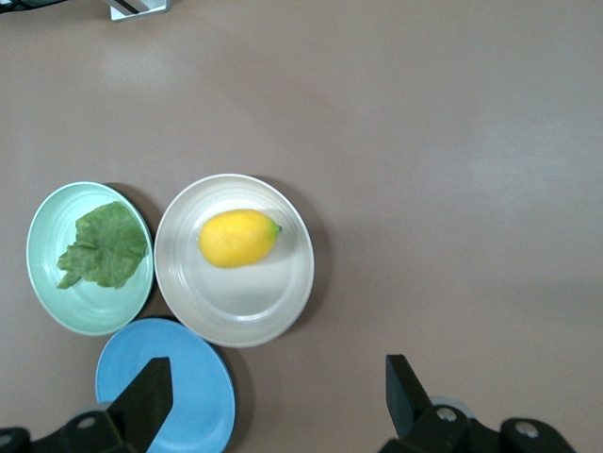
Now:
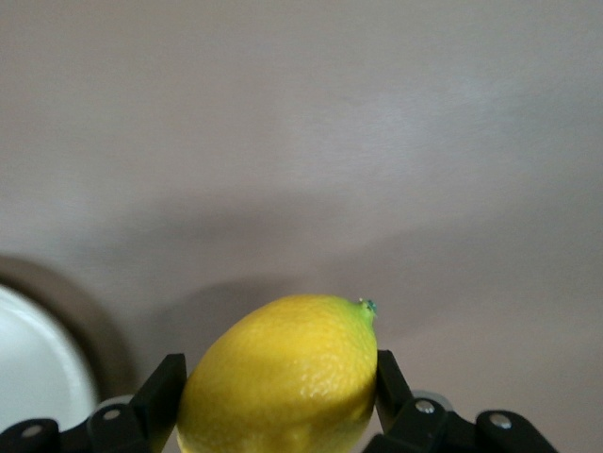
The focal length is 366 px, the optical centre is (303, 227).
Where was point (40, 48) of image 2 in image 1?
[331, 50]
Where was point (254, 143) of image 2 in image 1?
[440, 124]
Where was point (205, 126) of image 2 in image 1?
[413, 108]
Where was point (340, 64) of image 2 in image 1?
[509, 84]
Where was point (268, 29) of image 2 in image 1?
[467, 57]
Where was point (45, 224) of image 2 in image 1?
[303, 148]
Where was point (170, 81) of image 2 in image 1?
[399, 78]
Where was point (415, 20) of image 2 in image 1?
[570, 62]
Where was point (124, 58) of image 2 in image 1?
[376, 62]
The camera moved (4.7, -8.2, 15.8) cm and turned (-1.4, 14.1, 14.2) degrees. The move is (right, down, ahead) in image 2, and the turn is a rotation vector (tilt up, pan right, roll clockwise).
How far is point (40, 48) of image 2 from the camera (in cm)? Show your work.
Match in image 1: (331, 50)
Lens distortion: small
With the camera's turn undone = (331, 50) rotated by (1.4, -14.1, -14.2) degrees = (193, 44)
Disparity in x = 193 - 40 = 153 px
Pixels from centre = 193 - 303 = -110 px
Depth = (focal length * move right - pixels from centre * move ahead) / disparity = (366 * 4.7 - (-110) * 15.8) / 153 = (1720.2 - (-1738)) / 153 = 3458.2 / 153 = 22.6 cm
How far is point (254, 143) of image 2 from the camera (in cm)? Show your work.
Match in image 1: (440, 124)
Lens distortion: small
With the camera's turn undone = (440, 124) rotated by (1.4, -14.1, -14.2) degrees = (317, 101)
Disparity in x = 317 - 254 = 63 px
Pixels from centre = 317 - 303 = 14 px
Depth = (focal length * move right - pixels from centre * move ahead) / disparity = (366 * 4.7 - 14 * 15.8) / 63 = (1720.2 - 221.2) / 63 = 1499 / 63 = 23.8 cm
